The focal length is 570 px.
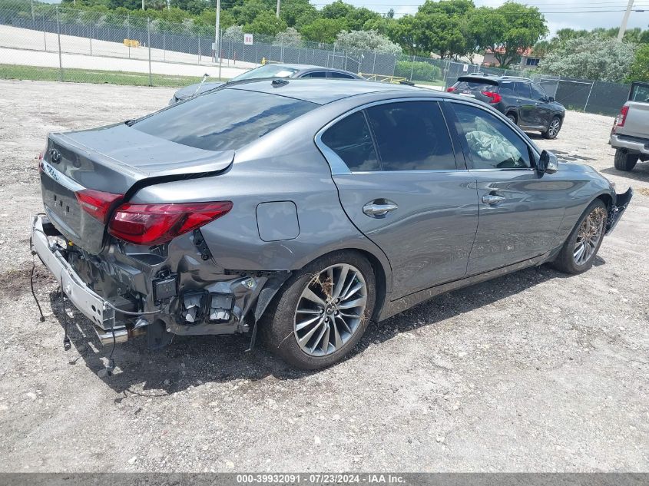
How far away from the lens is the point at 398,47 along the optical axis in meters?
57.3

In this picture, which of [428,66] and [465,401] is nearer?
[465,401]

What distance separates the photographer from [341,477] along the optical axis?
2.74 metres

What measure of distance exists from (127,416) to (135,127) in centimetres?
194

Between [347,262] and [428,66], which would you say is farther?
[428,66]

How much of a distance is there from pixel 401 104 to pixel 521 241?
1627mm

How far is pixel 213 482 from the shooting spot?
263 cm

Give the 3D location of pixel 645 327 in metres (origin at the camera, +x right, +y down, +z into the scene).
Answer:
(2.67, 0.70, 4.71)

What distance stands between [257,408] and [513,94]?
14744mm

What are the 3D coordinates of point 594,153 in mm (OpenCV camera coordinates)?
(7324, -2434, 15359)

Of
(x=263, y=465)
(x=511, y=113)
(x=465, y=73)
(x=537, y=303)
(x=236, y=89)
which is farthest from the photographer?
(x=465, y=73)

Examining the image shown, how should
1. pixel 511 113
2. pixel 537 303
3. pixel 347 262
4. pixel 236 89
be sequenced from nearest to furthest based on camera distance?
pixel 347 262, pixel 236 89, pixel 537 303, pixel 511 113

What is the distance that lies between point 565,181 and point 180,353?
3532 mm

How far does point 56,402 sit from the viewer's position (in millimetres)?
3070

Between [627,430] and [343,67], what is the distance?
127 ft

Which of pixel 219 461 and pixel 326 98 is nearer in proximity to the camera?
pixel 219 461

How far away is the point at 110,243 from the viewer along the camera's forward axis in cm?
293

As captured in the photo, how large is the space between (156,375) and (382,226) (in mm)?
1630

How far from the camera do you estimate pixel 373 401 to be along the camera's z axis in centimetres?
335

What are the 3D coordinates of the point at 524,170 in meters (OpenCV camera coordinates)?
(1.62, -0.59, 4.57)

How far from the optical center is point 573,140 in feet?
58.4

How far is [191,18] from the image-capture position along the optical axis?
78625mm

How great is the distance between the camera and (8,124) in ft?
34.7
